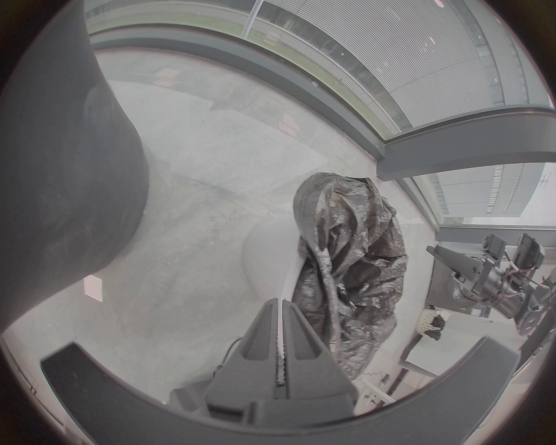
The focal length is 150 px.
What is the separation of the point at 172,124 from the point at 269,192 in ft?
0.909

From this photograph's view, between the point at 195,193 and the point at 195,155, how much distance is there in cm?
8.5

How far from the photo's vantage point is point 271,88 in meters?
0.346

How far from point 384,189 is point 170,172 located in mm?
774

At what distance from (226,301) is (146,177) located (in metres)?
0.313

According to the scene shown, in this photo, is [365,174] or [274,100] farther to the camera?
[365,174]

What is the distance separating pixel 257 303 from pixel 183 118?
471mm

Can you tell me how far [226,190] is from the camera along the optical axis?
1.020ft

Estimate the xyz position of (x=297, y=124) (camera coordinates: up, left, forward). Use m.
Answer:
(0.287, -0.056, 0.387)

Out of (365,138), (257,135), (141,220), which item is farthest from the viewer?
(365,138)

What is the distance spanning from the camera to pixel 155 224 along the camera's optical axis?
0.818 feet

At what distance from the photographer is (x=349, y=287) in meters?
0.239

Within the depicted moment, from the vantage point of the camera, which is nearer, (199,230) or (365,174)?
(199,230)

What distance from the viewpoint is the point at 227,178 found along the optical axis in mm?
311

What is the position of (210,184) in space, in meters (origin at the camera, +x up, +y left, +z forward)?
(0.081, 0.142, 0.296)

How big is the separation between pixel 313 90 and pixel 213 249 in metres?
0.518

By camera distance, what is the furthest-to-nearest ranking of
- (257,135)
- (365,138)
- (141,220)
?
(365,138)
(257,135)
(141,220)

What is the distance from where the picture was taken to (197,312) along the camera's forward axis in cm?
28.3

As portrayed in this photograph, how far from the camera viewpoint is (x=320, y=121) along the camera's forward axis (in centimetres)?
42.3

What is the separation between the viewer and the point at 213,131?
29.2cm

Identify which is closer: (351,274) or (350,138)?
(351,274)

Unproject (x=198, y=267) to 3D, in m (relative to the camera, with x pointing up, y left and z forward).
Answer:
(-0.093, 0.167, 0.287)

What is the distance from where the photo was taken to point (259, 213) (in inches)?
13.54
